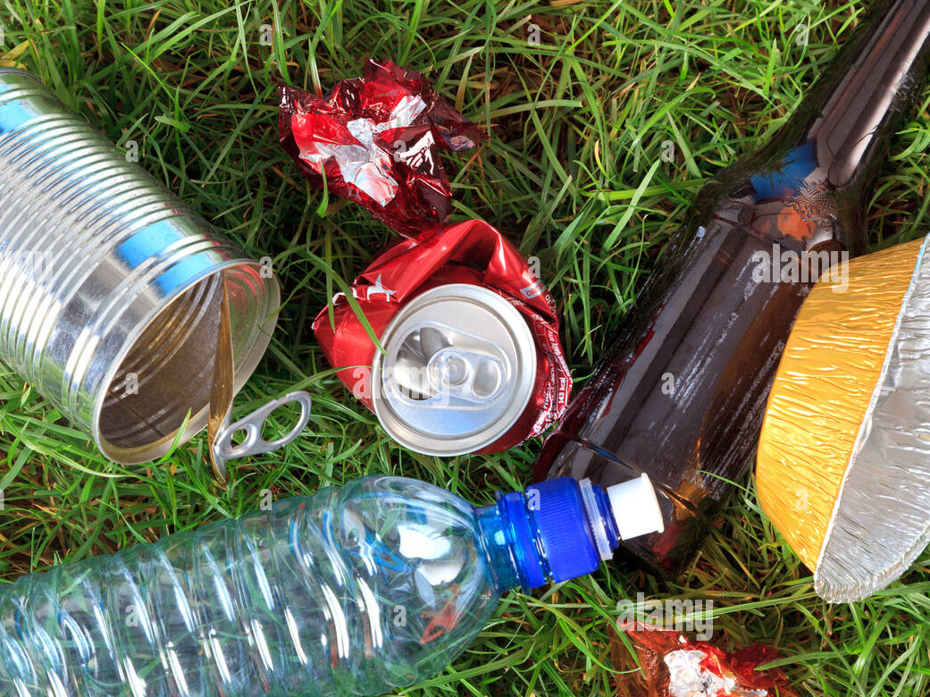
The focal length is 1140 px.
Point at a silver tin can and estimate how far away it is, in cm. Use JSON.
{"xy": [74, 264], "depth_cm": 32.8}
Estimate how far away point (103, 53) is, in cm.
38.6
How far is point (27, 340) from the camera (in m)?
0.335
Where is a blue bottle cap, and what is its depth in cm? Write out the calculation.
Position in the image: (558, 529)
Edges: (510, 542), (611, 516)
Size in pixels = √((611 - 510)² + (542 - 516)²) = 104 px
Real size ≈ 3.0 cm
Depth = focal length × real size / size in pixels = 1140 × 3.0 / 104 = 32.9 cm
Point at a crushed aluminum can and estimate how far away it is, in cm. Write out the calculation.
Position in the image: (450, 343)
Edges: (353, 285), (562, 411)
Size in pixels = √((562 - 353)² + (411 - 285)²) = 244 px
Real size ≈ 7.8 cm
Depth = focal length × real size / size in pixels = 1140 × 7.8 / 244 = 36.4 cm
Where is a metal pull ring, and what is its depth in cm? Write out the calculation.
Position in the image: (257, 429)
Edges: (215, 454), (312, 401)
Size in pixels = √((312 - 215)² + (454 - 401)²) = 111 px
Real size ≈ 3.5 cm
Depth = focal length × real size / size in pixels = 1140 × 3.5 / 111 = 35.9 cm
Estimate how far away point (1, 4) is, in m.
0.383
